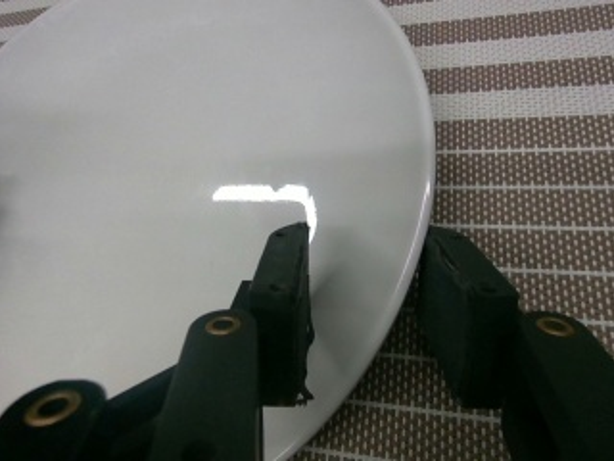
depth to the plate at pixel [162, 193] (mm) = 146
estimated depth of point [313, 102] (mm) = 124
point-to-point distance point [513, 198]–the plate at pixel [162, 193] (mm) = 113
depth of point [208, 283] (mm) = 118
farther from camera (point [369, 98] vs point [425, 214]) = point [369, 98]
